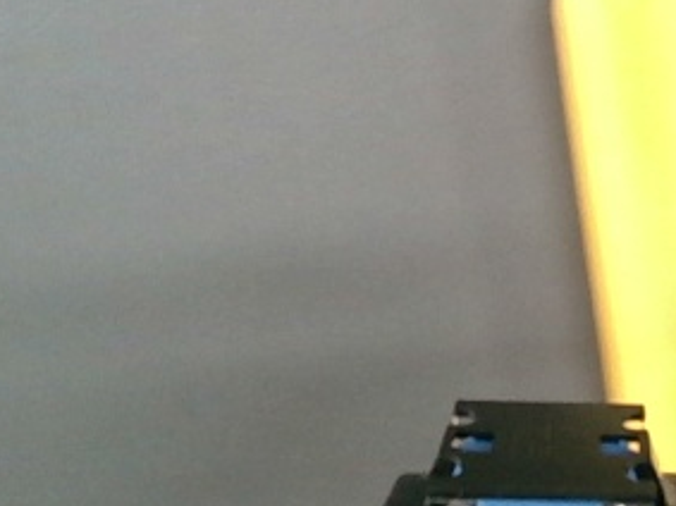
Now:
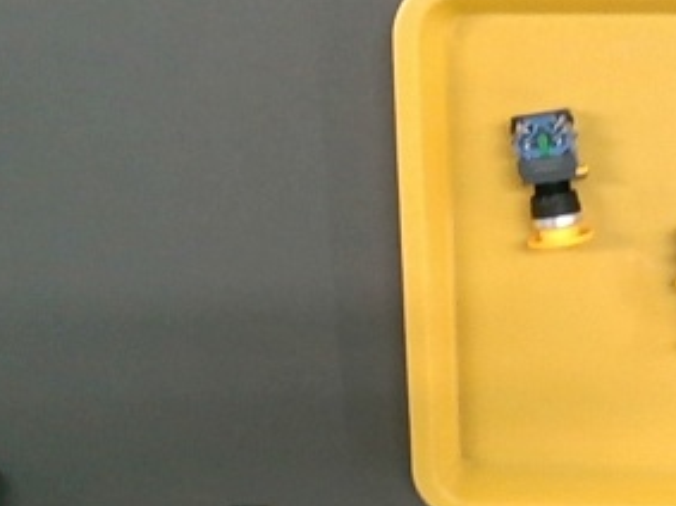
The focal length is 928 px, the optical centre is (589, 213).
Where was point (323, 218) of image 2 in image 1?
[475, 276]
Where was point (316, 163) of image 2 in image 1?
[456, 203]
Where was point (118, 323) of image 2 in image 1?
[213, 454]
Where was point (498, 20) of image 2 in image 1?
out of view
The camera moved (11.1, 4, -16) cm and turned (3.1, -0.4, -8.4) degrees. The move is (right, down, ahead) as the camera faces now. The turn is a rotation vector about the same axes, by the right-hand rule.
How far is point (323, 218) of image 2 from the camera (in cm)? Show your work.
In image 1: (475, 276)
Lens distortion: small
With the camera's turn undone = (475, 276) rotated by (-3.1, 0.4, 8.4) degrees = (469, 309)
Parallax in x = 469 - 323 = 146 px
Pixels from centre = 469 - 589 = -120 px
Depth = (focal length × move right - pixels from centre × move ahead) / parallax = (928 × 11.1 - (-120) × (-16)) / 146 = (10300.8 - 1920) / 146 = 8380.8 / 146 = 57.4 cm
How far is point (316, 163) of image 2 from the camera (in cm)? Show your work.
In image 1: (456, 203)
Lens distortion: small
With the camera's turn undone = (456, 203) rotated by (-3.1, 0.4, 8.4) degrees = (462, 234)
Parallax in x = 462 - 316 = 146 px
Pixels from centre = 462 - 589 = -127 px
Depth = (focal length × move right - pixels from centre × move ahead) / parallax = (928 × 11.1 - (-127) × (-16)) / 146 = (10300.8 - 2032) / 146 = 8268.8 / 146 = 56.6 cm
